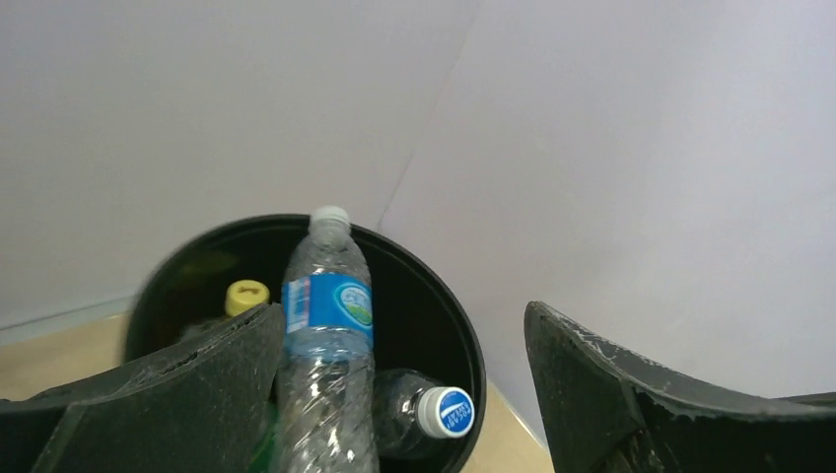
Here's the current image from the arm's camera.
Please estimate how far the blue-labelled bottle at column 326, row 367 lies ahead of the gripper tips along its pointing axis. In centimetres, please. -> 3.2
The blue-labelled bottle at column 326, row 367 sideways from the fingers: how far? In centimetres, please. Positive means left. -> 5.1
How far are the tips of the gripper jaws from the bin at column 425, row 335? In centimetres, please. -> 23.3
